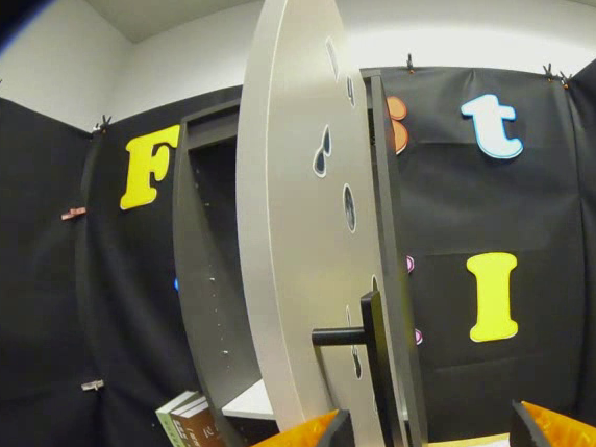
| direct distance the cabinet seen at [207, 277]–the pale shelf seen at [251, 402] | 279 millimetres |
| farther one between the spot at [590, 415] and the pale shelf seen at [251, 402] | The spot at [590, 415] |
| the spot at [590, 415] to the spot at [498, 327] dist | 554 millimetres |
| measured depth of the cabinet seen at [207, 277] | 646 millimetres |
